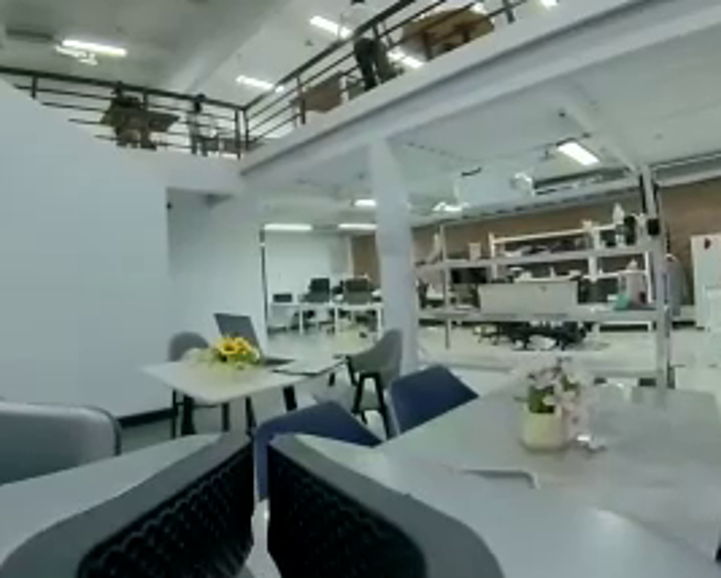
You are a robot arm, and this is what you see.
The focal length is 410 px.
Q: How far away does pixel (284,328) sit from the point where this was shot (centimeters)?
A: 674.9 centimeters, roughly.
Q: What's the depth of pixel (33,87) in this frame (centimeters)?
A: Depth: 321.1 centimeters.
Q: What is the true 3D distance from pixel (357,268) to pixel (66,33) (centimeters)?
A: Estimated: 622.2 centimeters.
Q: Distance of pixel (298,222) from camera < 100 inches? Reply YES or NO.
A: NO
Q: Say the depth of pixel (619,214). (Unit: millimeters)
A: I'd estimate 2872 millimeters.
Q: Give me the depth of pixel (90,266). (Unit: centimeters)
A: Roughly 239.5 centimeters from the viewpoint.
